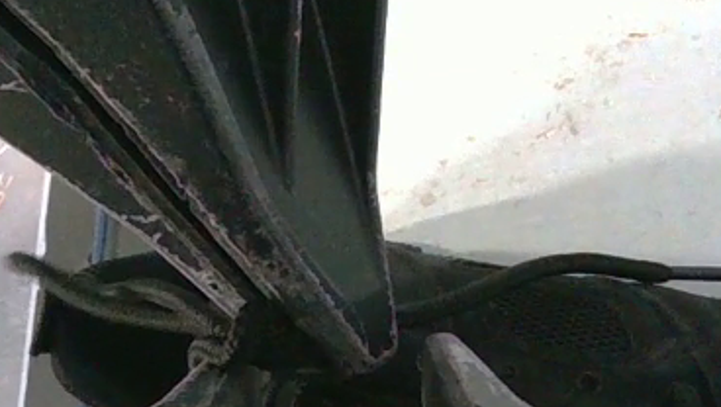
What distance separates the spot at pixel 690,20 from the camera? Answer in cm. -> The z-distance from the camera to the spot at pixel 690,20 is 24.8 centimetres.
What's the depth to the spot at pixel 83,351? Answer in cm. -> The spot at pixel 83,351 is at a depth of 22.6 centimetres.
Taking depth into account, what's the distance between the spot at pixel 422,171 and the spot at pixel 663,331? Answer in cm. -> distance from the spot at pixel 422,171 to the spot at pixel 663,331 is roughly 15.5 centimetres
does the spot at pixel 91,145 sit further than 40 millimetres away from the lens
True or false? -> True.
